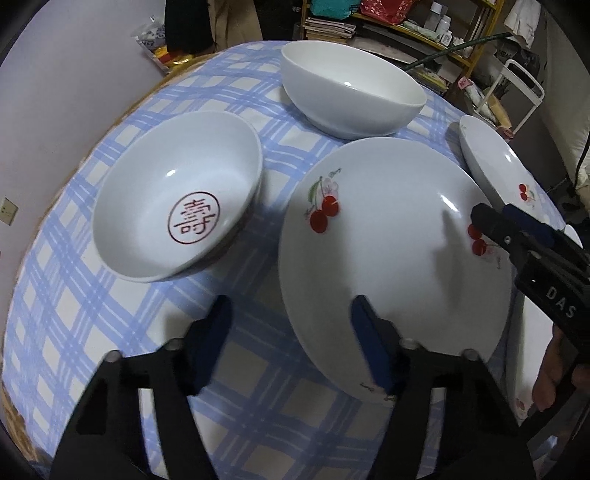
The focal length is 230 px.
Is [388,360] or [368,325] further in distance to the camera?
[368,325]

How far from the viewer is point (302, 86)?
13.8 cm

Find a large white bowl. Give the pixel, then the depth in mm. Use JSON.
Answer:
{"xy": [350, 88], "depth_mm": 119}

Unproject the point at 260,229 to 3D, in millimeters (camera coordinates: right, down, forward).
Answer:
(-20, -7, 145)

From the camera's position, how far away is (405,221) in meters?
0.156

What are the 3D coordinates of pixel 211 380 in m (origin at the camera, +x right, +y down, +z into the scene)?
(-0.049, 0.086, 0.114)

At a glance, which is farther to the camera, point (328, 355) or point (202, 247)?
point (202, 247)

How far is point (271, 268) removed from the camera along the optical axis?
13.9cm

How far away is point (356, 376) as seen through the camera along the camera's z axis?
10.3 cm

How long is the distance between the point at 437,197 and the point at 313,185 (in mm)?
113

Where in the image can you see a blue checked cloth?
[88,306]

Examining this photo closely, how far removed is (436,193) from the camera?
6.43 inches

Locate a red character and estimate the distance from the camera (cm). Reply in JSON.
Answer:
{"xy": [177, 210], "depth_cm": 14.5}

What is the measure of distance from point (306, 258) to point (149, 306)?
10.8cm

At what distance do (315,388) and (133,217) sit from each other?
0.164 metres

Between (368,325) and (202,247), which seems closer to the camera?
(368,325)

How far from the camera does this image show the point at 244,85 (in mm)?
206

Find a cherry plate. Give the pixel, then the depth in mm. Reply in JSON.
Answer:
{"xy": [390, 251], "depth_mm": 149}

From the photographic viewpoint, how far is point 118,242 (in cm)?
11.0

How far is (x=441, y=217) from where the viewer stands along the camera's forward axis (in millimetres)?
157
